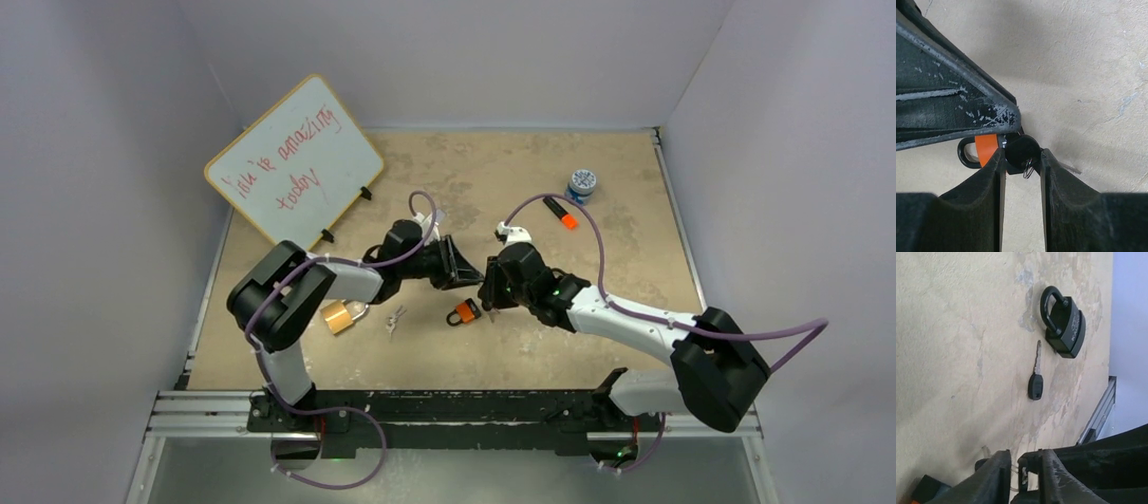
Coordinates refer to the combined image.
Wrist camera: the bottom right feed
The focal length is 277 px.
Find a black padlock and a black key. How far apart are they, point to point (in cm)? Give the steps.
Black padlock: at (1063, 323), depth ≈ 29.8 cm
Black key: at (1036, 383), depth ≈ 29.3 cm
Offset in the image plane ≈ 7.3 cm
Depth offset = 29.8 − 29.3 = 0.5 cm
Total distance = √(offset in the image plane² + depth offset²) = √(7.3² + 0.5²) = 7.3 cm
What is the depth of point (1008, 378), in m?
0.251
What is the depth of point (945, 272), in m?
0.167
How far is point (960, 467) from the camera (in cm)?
20.9
